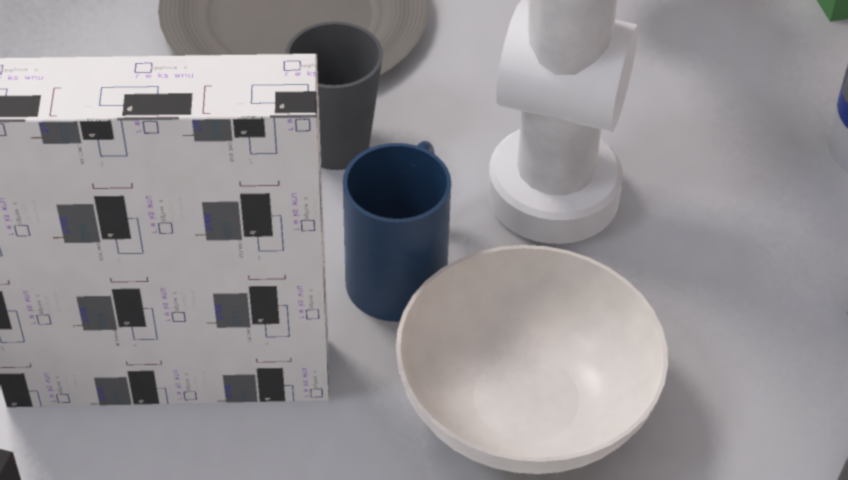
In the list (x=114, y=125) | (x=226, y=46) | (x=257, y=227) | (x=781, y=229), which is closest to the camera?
(x=114, y=125)

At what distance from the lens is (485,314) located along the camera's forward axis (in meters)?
1.22

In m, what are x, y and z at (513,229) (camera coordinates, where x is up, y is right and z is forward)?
(0.008, 0.069, 1.294)

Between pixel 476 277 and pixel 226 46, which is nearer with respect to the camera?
pixel 476 277

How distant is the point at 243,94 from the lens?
99.2cm

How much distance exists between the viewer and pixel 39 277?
1.08m

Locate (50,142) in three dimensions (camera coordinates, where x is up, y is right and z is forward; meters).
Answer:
(0.057, -0.219, 0.989)

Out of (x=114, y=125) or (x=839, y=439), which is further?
(x=839, y=439)

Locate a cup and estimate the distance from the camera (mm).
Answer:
[346, 102], 1274 mm

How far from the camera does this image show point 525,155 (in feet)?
4.17

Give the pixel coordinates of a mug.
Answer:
[394, 245]

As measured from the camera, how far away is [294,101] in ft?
3.25

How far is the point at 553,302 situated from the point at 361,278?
0.14m

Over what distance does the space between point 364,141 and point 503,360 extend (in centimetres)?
22.6

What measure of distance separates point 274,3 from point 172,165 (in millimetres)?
486

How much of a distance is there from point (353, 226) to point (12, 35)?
427 millimetres

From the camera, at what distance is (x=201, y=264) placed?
1.08 meters

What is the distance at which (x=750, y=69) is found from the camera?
1427mm

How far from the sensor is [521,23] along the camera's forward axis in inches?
46.92
